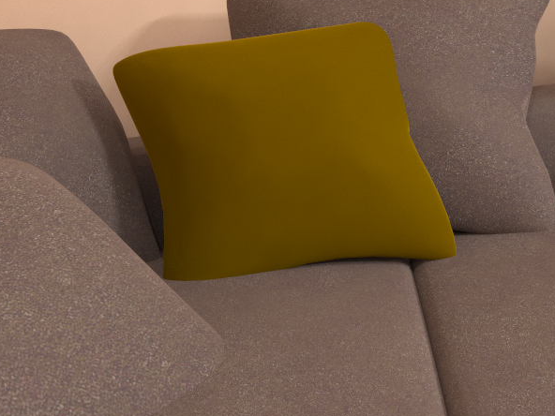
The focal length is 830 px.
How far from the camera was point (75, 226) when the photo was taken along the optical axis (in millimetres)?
1194

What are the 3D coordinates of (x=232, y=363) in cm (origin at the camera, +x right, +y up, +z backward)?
(-6, -22, -119)

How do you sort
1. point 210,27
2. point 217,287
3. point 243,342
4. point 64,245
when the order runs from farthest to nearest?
point 210,27, point 217,287, point 243,342, point 64,245

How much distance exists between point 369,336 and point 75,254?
1.46 feet

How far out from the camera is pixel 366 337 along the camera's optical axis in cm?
124

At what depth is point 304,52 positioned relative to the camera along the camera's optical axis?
5.29 feet

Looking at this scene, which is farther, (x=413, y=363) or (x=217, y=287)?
(x=217, y=287)

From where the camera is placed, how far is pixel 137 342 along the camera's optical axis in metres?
1.11

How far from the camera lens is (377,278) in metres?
1.48

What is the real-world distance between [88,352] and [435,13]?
1.01m

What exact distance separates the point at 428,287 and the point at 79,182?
2.29ft

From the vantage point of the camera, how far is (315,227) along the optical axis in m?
1.52

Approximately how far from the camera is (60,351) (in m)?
1.04

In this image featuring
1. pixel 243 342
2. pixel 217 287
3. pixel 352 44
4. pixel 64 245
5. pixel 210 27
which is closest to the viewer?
pixel 64 245

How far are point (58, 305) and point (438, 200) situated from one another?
78 cm

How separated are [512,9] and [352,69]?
1.27 ft

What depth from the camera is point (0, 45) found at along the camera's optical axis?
172cm

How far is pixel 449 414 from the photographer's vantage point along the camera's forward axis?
3.51 feet

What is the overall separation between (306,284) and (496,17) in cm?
70

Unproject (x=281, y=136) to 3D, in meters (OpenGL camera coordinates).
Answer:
(0.01, 0.13, -1.52)

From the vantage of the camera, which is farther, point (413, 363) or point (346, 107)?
point (346, 107)

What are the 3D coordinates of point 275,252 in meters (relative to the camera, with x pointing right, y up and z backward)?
(0.00, -0.08, -1.53)

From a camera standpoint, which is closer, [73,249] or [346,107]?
[73,249]
